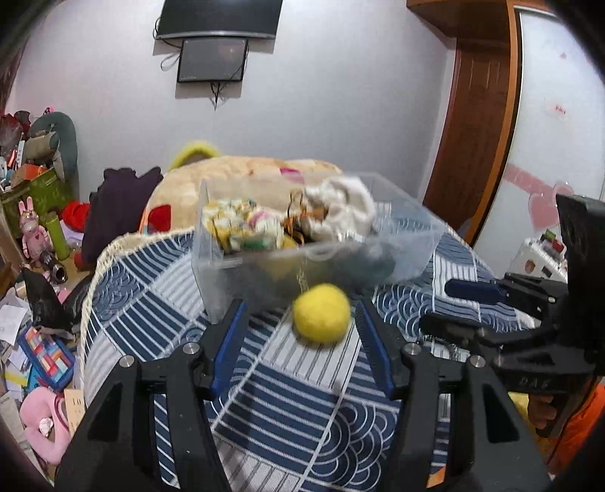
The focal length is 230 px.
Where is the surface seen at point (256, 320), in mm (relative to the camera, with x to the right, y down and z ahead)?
(-42, 68, 200)

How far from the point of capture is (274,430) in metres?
0.125

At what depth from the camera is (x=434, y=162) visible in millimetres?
2017

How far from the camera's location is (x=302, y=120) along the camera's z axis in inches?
56.63

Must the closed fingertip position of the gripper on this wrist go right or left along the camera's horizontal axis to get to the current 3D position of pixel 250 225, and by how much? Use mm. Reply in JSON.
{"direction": "left", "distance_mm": 38}

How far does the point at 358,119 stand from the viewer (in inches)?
61.86

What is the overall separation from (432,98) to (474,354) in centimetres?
243.9

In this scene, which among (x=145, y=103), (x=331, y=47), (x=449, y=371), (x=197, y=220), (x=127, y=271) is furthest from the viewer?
(x=331, y=47)

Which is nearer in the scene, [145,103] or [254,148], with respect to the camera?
[145,103]

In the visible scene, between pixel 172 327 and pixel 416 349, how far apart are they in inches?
7.86

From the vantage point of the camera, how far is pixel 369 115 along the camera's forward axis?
1.578 metres

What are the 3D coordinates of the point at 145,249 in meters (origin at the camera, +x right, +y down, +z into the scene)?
(-0.205, 0.006, 0.252)

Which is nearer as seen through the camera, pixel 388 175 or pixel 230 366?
pixel 230 366

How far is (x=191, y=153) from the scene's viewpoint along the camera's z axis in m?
1.264

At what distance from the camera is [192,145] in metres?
1.251

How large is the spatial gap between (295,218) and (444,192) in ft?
7.505

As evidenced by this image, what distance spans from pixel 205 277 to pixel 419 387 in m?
0.145

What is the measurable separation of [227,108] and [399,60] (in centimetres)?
143.8

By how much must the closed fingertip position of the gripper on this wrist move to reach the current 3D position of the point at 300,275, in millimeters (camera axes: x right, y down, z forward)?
(-2, -11, 56)

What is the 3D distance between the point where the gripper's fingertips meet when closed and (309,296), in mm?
52

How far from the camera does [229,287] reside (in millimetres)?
169

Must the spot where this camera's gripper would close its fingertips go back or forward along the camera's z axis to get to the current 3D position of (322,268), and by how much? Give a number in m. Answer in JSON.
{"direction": "forward", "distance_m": 0.059}

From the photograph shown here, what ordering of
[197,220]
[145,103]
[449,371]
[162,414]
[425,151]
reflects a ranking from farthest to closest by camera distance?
[425,151] > [145,103] > [197,220] > [162,414] > [449,371]

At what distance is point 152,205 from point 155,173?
0.680 ft

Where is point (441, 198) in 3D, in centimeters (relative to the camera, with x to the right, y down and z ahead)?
(138.6, -47.2, 200.9)

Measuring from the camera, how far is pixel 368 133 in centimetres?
166.7

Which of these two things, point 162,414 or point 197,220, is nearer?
point 162,414
